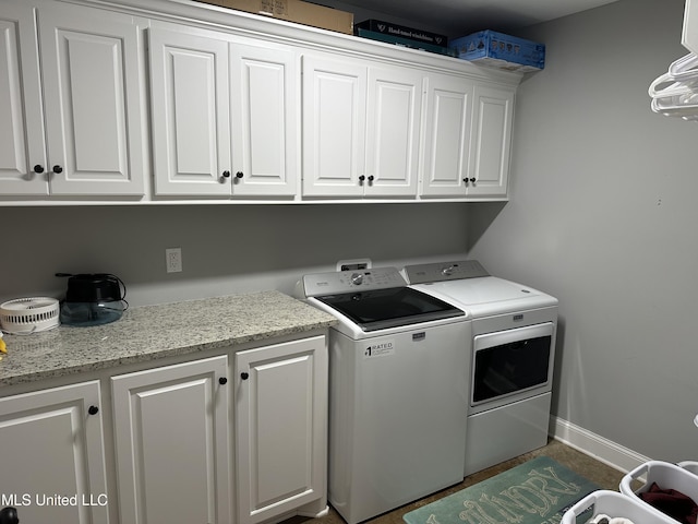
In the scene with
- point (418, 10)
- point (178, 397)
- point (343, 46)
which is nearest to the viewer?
point (178, 397)

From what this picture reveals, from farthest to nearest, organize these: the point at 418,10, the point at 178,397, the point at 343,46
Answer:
1. the point at 418,10
2. the point at 343,46
3. the point at 178,397

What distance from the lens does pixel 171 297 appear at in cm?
231

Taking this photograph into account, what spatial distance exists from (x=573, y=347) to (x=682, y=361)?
0.56m

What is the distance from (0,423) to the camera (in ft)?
4.81

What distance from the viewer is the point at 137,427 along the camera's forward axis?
1.71 meters

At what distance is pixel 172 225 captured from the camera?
7.43ft

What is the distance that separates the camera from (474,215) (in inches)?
131

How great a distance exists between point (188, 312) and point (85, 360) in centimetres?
61

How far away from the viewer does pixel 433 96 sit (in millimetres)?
2559

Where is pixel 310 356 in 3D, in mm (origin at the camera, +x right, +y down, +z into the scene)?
(-166, 404, 2066)

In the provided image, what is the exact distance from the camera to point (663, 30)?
2.27 m

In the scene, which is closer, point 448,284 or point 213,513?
point 213,513

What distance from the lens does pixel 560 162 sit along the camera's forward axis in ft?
9.11

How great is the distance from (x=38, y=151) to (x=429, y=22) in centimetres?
220

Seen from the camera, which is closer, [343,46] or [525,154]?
[343,46]

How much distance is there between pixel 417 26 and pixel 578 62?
933 mm

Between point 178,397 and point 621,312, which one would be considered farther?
point 621,312

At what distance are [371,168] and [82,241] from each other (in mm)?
1367

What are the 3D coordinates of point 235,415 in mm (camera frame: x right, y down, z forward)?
(-450, 605, 1904)

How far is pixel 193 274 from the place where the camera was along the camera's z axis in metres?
2.35

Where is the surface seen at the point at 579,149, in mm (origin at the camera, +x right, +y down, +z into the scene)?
(1281, -627, 2678)

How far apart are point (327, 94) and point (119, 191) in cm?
101
